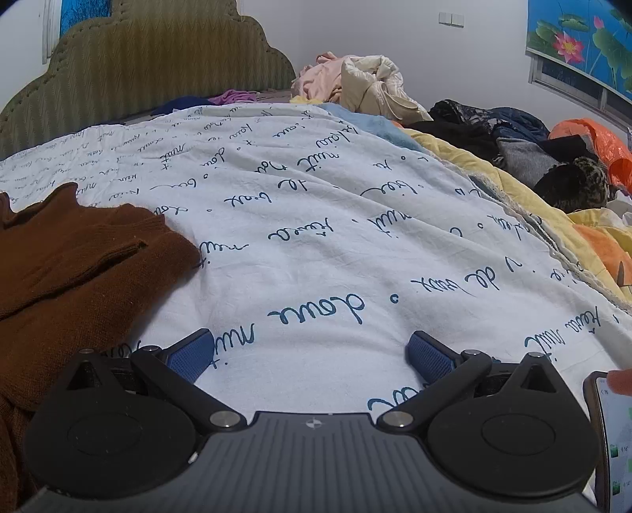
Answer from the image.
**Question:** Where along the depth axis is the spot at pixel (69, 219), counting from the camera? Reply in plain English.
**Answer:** Estimated at 21.1 cm.

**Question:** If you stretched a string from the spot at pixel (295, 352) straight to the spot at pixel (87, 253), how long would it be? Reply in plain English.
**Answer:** Looks like 15.4 cm.

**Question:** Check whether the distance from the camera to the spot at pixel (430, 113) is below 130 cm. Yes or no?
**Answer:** Yes.

